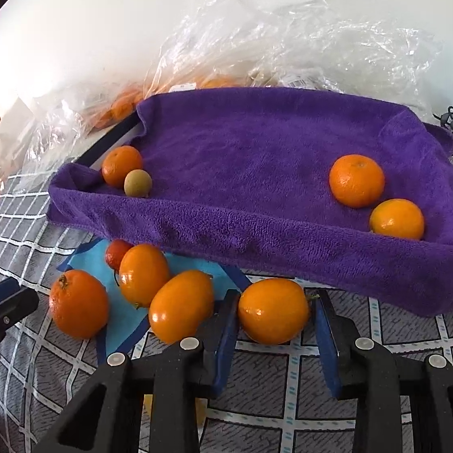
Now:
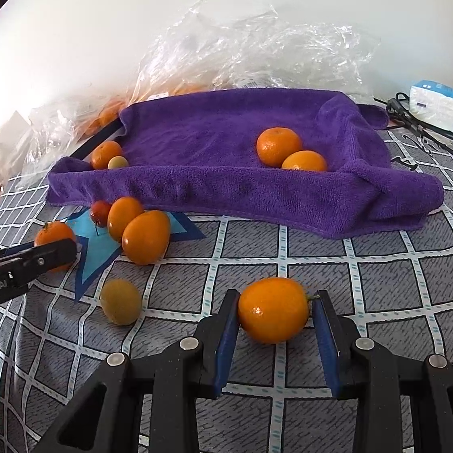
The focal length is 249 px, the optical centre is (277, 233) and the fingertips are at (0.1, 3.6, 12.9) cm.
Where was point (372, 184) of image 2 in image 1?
out of view
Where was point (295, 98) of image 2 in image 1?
[354, 107]
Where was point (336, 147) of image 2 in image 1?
[418, 186]
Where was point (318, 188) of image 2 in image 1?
[430, 265]
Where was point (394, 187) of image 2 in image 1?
out of view
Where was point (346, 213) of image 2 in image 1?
[448, 292]
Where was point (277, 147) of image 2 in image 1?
[362, 186]
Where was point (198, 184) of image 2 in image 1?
[266, 240]
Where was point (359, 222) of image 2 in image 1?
out of view
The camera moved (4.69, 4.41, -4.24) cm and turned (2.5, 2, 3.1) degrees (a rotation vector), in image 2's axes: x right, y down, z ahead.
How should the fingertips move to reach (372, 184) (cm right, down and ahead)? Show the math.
In image 1: out of view, so can't triangulate
Estimated depth ≈ 14.3 cm
Right of the camera ≈ 5.9 cm
Down from the camera ≈ -3.0 cm
From the fingertips = (right, down, depth) − fingertips = (5.9, -3.0, 14.3) − (0.1, 3.6, 12.9) = (5.8, -6.6, 1.4) cm
Between the fingers? no
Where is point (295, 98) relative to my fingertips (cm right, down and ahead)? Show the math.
In image 1: (354, 107)
Lens distortion: too large to triangulate
Estimated depth ≈ 28.9 cm
Right of the camera ≈ 2.3 cm
Down from the camera ≈ -17.7 cm
From the fingertips = (right, down, depth) − fingertips = (2.3, -17.7, 28.9) − (0.1, 3.6, 12.9) = (2.2, -21.3, 16.0) cm
Between the fingers? no
